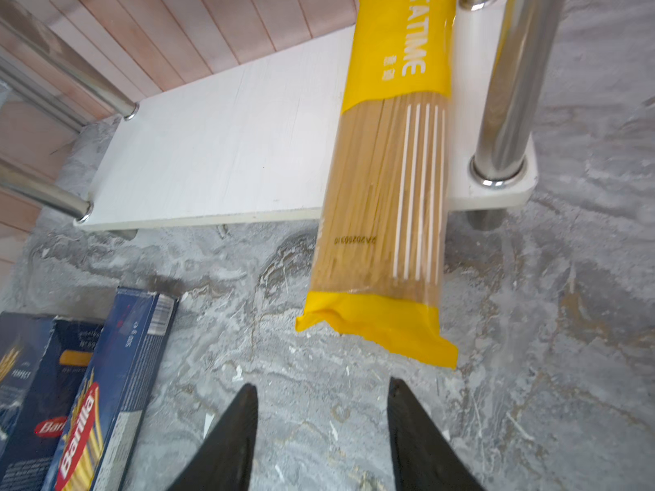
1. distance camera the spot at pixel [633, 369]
17.2 centimetres
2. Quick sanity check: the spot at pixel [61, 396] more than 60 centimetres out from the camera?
no
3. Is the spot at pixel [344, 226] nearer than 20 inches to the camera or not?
yes
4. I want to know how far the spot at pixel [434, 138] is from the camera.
17.3 centimetres
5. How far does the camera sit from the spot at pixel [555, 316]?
19.4 centimetres
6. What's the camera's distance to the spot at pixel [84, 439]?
25.3 centimetres
